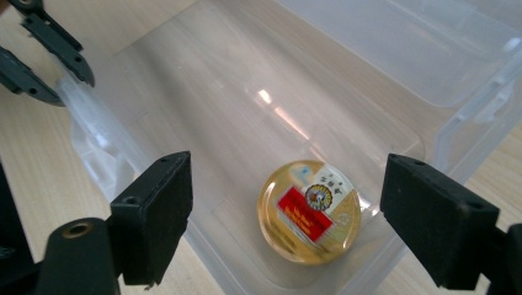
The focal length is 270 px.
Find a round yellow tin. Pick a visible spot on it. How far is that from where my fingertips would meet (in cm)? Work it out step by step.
Where the fingertips would meet: at (281, 163), depth ≈ 11.2 cm
Round yellow tin: at (310, 213), depth ≈ 18.0 cm
Forward = object depth - fingertip depth = 18.0 - 11.2 = 6.8 cm
Right of the fingertips ≈ 2.5 cm
Down from the fingertips ≈ 3.8 cm
Straight-line distance = √(forward² + right² + down²) = √(6.8² + 2.5² + 3.8²) = 8.2 cm
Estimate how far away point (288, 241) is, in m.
0.18
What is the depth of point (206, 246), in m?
0.21
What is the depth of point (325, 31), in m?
0.29
